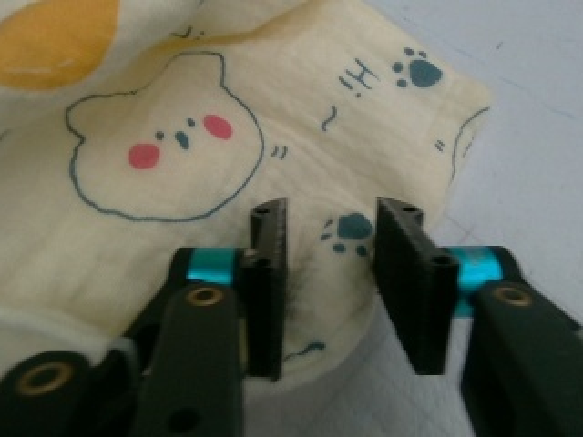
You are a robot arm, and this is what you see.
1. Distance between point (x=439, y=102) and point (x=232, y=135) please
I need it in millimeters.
The real-world distance between point (x=439, y=102) and point (x=232, y=135) is approximately 63 millimeters.
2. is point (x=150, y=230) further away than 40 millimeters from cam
yes
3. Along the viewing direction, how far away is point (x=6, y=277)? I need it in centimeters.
The distance from the camera to point (x=6, y=277) is 8.9 centimeters.
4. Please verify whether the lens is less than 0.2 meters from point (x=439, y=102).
yes
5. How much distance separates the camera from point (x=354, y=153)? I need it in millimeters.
Relative to the camera, point (x=354, y=153) sits at a depth of 106 millimeters.
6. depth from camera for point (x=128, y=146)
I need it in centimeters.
Point (x=128, y=146) is at a depth of 10.4 centimeters.
